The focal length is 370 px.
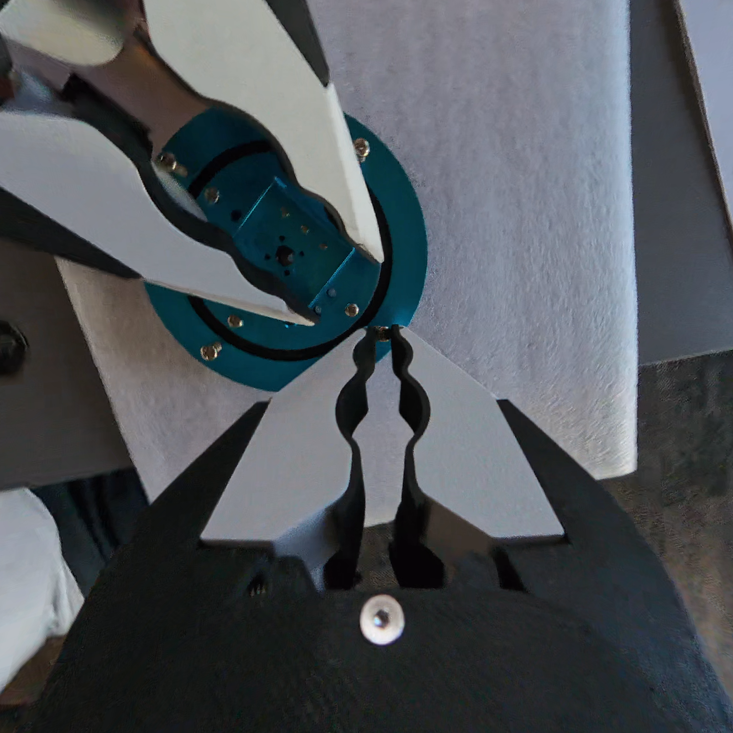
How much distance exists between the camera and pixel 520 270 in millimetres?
183

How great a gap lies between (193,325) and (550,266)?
0.568 feet

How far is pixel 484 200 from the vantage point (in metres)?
0.175

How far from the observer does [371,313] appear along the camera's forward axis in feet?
0.542

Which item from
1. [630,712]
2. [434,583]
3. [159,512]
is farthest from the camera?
[434,583]

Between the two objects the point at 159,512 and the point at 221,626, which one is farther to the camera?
the point at 159,512

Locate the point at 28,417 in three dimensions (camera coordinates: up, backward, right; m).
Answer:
(-0.025, -0.204, -0.175)

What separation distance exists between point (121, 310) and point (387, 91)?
0.164 meters

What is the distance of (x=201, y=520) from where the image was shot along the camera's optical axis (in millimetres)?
70

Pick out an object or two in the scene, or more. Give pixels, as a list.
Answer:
- small screw (383,331)

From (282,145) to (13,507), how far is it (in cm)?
36.4

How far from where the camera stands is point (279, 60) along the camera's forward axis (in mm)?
89

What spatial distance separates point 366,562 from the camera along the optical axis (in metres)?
1.038

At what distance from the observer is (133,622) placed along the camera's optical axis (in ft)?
0.184

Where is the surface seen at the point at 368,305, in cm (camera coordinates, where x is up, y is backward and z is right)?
(2.8, -16.5, 0.2)

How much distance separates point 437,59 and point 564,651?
8.28 inches

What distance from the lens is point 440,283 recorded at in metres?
0.185

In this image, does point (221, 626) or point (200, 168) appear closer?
point (221, 626)
